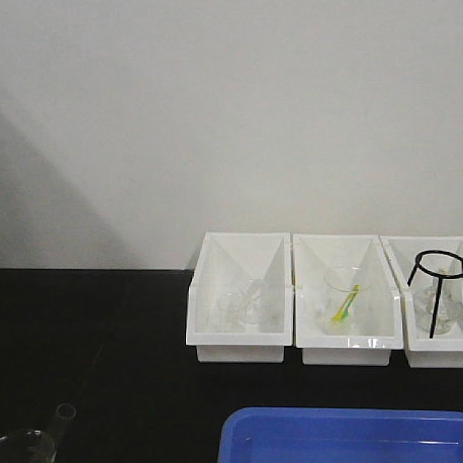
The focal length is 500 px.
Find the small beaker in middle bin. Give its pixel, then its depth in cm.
(339, 281), 90.5 cm
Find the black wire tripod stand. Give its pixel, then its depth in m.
(417, 267), 0.894 m
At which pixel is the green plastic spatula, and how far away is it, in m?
(344, 311), 0.833 m
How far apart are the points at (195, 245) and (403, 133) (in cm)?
44.6
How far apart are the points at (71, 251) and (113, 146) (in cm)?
24.7
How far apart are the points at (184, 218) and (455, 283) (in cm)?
52.3
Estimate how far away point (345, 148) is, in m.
0.894
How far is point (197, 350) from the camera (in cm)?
74.5
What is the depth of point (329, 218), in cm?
95.2
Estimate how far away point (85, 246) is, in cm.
98.8
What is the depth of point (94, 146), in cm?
90.3
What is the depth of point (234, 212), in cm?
95.2
